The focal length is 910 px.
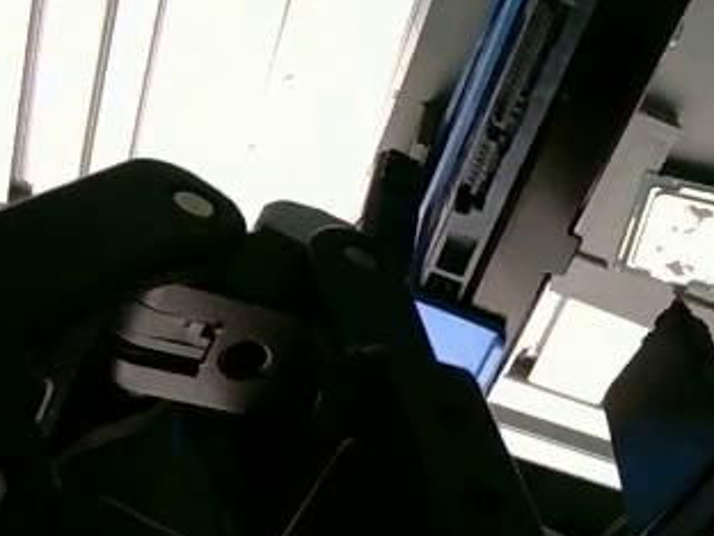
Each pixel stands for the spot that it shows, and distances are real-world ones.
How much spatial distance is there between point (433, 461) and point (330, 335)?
29 mm

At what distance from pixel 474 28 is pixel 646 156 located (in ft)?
0.227

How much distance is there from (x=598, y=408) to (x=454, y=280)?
0.215m

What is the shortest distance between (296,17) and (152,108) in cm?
6.2

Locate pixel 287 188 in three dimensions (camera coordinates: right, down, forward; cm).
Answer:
(-2.4, -2.8, 33.5)

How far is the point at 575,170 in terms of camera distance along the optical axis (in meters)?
0.154

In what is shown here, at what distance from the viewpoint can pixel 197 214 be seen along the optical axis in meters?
0.110

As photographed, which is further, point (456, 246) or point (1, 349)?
point (456, 246)

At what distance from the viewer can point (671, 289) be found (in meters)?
0.316

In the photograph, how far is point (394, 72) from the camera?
31.0 centimetres

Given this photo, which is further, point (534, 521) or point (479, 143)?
point (479, 143)

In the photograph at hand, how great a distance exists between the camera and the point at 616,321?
33.8 centimetres

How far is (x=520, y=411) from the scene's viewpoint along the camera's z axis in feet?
1.198

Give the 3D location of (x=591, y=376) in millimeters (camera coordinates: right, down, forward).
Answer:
(93, 43, 351)

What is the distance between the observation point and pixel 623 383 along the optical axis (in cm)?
15.6

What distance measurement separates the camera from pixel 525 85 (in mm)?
150

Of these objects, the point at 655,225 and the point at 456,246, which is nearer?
the point at 456,246

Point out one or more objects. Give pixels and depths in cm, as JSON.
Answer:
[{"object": "disk", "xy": [568, 72], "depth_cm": 14.7}]
